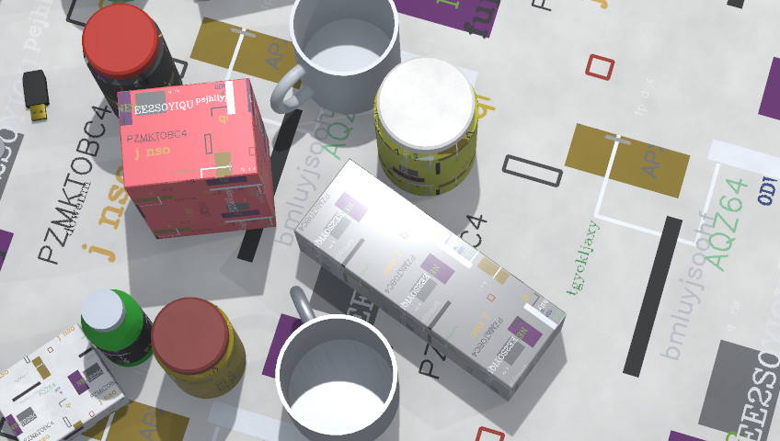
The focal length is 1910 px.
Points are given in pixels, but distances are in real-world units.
The direct distance between the spot at pixel (x=596, y=148) and the spot at pixel (x=157, y=235) works out to 0.35 metres.
Seen from the camera, the box @ (x=197, y=158) lies at a depth of 1.36 metres.
The distance between the lens and the spot at pixel (x=374, y=250) is 1.44 metres.
The camera is separated from the jar @ (x=198, y=347) by 1.37 metres.
The spot at pixel (x=308, y=89) lies at a distance from the jar @ (x=198, y=347) of about 0.25 metres.
